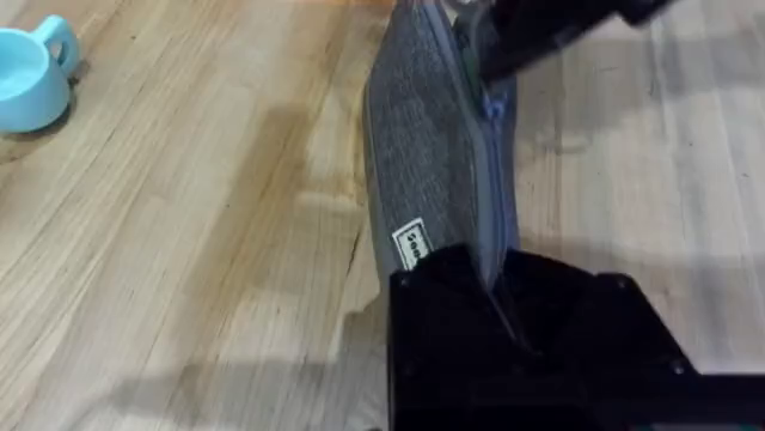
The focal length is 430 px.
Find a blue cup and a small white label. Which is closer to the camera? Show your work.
Blue cup: pixel (36, 95), depth ~ 25.0 cm
Small white label: pixel (410, 237), depth ~ 22.4 cm
Compare the depths: 22.4 < 25.0
Answer: small white label
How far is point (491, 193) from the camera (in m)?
0.193
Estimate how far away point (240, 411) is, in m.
0.225
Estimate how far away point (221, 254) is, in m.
0.259
